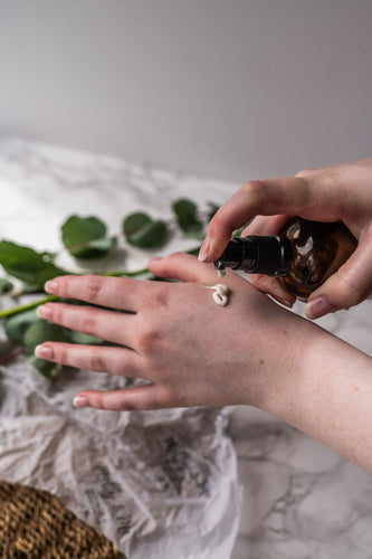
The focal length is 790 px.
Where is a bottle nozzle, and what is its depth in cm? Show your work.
Position in the image: (257, 255)
Edge pixels: (215, 261), (292, 254)
Size in pixels = sqrt((292 - 215)**2 + (261 - 254)**2) = 77 px
Real size ~ 4.8 cm
Depth = focal length * real size / size in pixels = 790 * 4.8 / 77 = 49.2 cm
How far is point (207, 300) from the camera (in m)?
0.563
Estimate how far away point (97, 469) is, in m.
0.621
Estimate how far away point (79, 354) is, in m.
0.601
